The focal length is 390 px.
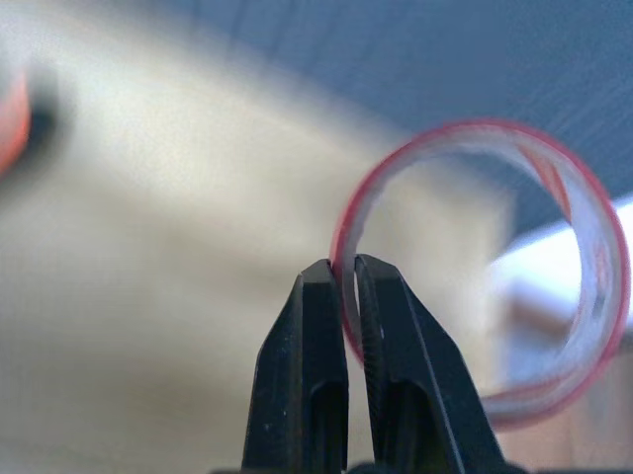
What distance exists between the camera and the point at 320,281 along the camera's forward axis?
0.274 feet

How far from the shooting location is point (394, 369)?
6.3 centimetres

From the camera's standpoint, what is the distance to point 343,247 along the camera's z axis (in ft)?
0.333

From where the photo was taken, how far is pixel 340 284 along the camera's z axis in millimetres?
96

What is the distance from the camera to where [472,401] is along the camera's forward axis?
0.061 metres

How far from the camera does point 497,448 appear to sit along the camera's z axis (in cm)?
5.7

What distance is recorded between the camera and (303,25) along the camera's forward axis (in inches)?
8.71

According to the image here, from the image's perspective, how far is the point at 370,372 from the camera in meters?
0.070
